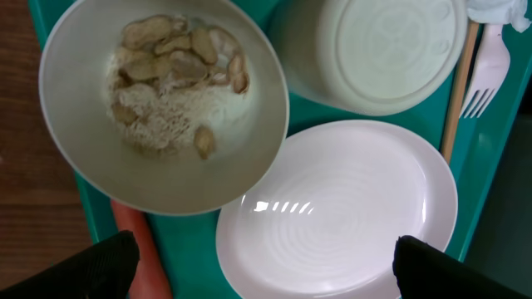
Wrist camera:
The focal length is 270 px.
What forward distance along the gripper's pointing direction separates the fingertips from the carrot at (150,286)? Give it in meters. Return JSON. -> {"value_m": 0.072}
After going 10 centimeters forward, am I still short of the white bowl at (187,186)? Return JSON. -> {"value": false}
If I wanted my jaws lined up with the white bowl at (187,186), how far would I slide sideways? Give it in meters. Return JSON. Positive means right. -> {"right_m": -0.052}
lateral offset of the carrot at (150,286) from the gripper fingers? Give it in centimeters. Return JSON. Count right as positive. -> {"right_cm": -9.1}
